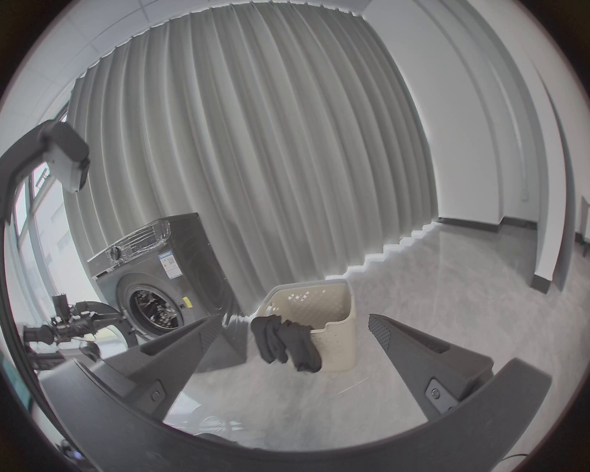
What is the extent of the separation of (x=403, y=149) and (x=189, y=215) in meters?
1.769

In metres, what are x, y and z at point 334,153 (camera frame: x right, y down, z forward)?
(0.274, -0.583, 1.040)

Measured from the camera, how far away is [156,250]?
19.83 inches

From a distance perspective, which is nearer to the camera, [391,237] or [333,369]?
[333,369]

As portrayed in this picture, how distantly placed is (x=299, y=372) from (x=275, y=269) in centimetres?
69.5

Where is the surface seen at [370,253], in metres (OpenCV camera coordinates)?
(0.664, 0.164, 1.339)

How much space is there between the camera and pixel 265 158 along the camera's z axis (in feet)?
3.128

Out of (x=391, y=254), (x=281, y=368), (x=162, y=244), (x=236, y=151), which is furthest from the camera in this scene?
(x=391, y=254)

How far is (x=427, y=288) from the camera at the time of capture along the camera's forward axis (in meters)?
0.797

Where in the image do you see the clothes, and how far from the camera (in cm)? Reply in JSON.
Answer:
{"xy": [286, 340], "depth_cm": 47.9}

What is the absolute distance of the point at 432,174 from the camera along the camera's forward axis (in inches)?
53.09

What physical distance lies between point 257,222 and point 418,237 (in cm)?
158.6

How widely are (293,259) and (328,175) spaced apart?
64.0 centimetres

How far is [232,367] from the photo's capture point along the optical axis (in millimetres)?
690

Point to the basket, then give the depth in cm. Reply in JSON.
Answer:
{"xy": [320, 312], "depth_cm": 75.6}

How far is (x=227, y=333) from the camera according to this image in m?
0.680

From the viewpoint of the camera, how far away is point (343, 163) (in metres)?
1.056

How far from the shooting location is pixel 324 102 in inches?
37.04

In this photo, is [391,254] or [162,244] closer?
[162,244]
